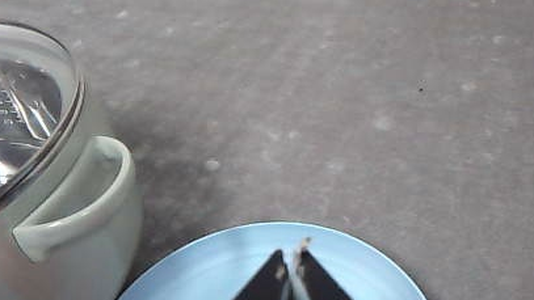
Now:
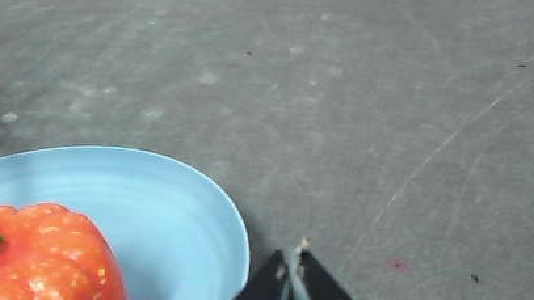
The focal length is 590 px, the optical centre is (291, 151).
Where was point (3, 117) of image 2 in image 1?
[207, 163]
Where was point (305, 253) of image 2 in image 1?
on the gripper
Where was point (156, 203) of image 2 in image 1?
[354, 282]
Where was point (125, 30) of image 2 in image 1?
[298, 56]
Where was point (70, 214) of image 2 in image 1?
out of view
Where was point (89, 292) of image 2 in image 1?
out of view
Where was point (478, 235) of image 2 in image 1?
out of view
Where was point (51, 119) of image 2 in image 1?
[248, 169]
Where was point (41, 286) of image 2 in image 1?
out of view
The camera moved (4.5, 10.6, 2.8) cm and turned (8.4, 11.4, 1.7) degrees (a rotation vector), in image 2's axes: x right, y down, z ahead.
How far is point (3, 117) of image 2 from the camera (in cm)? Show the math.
Match in image 1: (207, 163)
Lens distortion: small
Without the rotation = (207, 163) rotated by (-8.4, -11.4, -1.7) degrees = (81, 258)
Parallax in y = 258 − 117 = 141 px
Pixels from centre = 258 − 151 = 107 px
Depth = (focal length × move down − pixels from centre × move ahead) / parallax = (590 × 10.6 − 107 × 2.8) / 141 = (6254 − 299.6) / 141 = 5954.4 / 141 = 42.2 cm
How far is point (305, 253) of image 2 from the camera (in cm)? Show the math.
Match in image 1: it moves with the camera, so can't triangulate
Estimated depth ≈ 13.1 cm
